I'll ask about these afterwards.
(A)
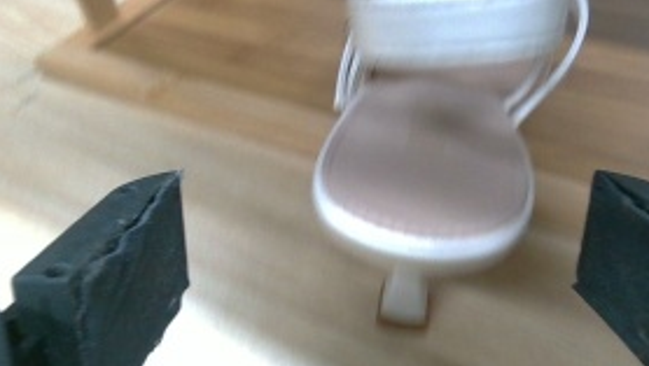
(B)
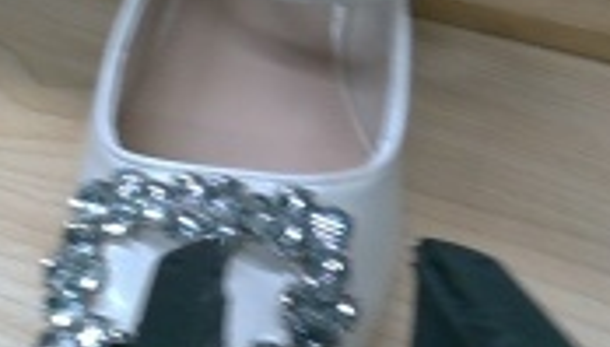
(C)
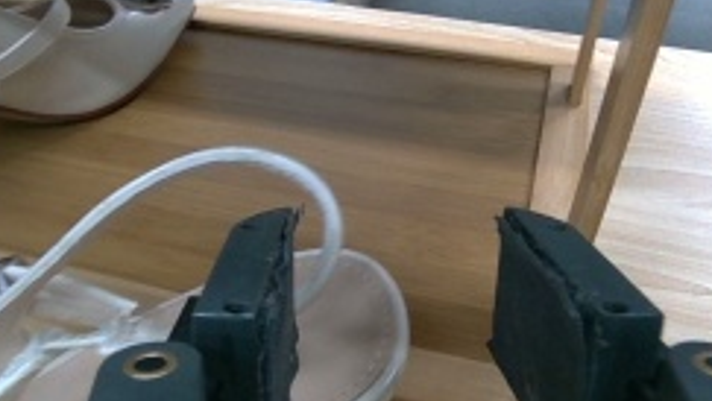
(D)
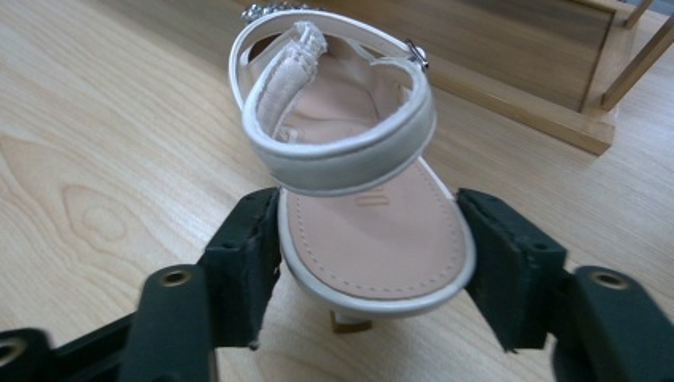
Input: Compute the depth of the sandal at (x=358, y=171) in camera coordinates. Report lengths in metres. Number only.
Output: 0.078
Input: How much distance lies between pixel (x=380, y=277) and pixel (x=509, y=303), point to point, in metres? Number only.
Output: 0.028
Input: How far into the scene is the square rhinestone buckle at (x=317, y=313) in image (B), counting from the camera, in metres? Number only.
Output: 0.127
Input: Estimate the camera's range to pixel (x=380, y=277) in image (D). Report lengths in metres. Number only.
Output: 0.082
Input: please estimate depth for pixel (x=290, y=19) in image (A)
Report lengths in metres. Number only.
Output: 0.287
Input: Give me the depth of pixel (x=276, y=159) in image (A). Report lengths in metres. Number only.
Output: 0.215
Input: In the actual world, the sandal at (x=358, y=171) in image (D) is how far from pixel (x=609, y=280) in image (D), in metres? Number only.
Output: 0.052
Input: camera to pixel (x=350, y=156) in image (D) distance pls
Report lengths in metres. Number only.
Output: 0.076
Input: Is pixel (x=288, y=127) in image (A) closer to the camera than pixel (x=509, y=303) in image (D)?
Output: no
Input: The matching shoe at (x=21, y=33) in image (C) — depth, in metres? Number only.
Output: 0.248
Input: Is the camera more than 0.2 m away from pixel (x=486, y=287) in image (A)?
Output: no
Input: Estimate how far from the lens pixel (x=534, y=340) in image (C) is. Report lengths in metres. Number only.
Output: 0.089
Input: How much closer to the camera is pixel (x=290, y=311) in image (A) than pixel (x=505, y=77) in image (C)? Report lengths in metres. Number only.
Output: 0.159
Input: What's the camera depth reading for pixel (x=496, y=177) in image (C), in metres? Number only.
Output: 0.267
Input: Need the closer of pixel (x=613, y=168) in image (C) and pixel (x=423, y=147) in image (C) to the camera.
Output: pixel (x=613, y=168) in image (C)
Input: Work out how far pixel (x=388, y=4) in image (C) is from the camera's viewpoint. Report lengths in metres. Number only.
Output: 1.648
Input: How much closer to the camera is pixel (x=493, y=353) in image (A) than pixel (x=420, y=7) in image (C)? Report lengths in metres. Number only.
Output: 1.479
